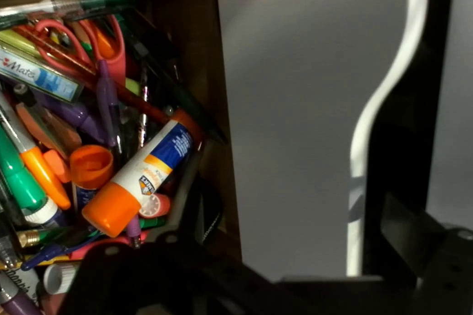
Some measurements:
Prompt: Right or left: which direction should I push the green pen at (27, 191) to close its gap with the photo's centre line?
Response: Right

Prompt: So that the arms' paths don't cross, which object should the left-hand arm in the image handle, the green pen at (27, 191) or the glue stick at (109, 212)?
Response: The green pen

